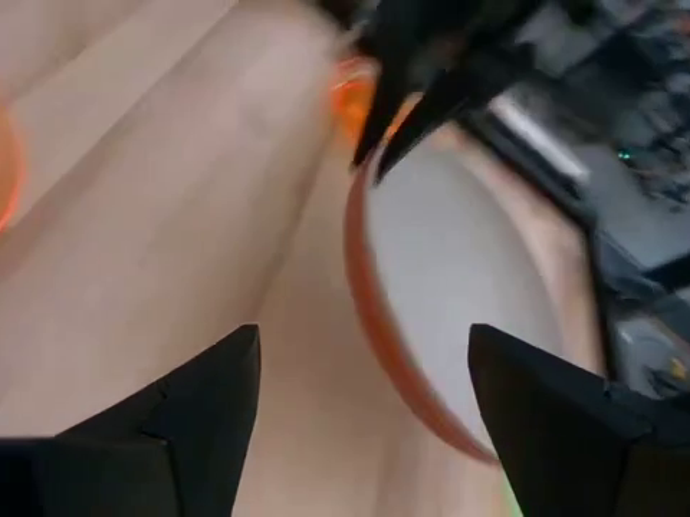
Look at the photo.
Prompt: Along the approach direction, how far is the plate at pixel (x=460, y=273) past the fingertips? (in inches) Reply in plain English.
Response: Depth-wise, along the approach, the plate at pixel (x=460, y=273) lies in front of the fingers by 7.6 inches.

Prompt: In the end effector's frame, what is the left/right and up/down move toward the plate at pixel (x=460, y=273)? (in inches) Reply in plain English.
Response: To center the plate at pixel (x=460, y=273) on the tool axis, the gripper moves 3.0 inches to the right and 2.4 inches down.

